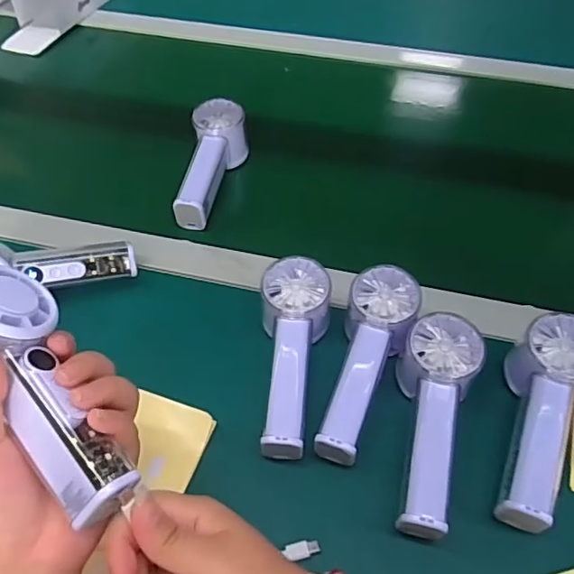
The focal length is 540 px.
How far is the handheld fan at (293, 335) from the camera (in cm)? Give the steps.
Edges: (295, 256), (295, 460)
Physical span ≈ 16.2 cm
Span in the image = 460 - 256 = 204 px
Depth = focal length * physical span / span in the image = 540 * 16.2 / 204 = 42.9 cm
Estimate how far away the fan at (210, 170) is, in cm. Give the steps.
Edges: (227, 99), (198, 230)
Physical span ≈ 14.3 cm
Span in the image = sqrt((227 - 198)^2 + (230 - 99)^2) = 134 px
Depth = focal length * physical span / span in the image = 540 * 14.3 / 134 = 57.6 cm
